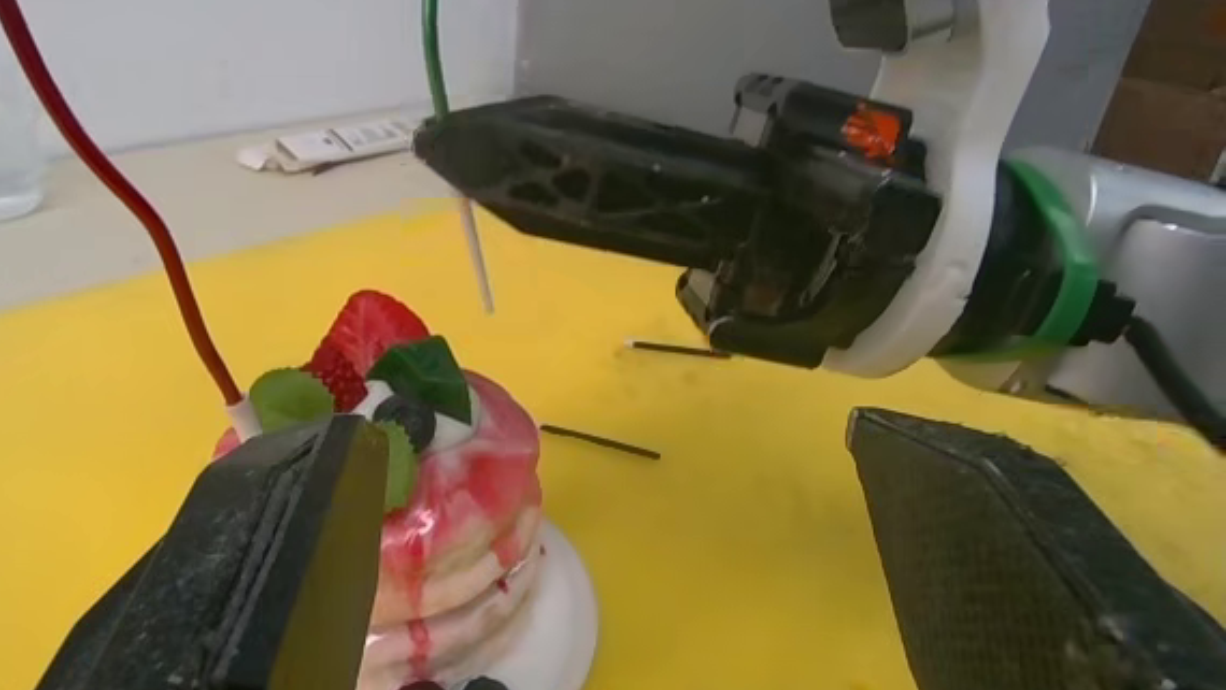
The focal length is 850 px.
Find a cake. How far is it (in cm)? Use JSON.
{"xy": [459, 536], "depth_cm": 19.5}
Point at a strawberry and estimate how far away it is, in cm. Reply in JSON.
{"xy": [373, 321], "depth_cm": 23.2}
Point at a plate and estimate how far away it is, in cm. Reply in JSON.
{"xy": [545, 669], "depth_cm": 22.4}
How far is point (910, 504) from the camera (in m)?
0.089
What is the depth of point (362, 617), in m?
0.088
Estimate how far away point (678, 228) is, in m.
0.182
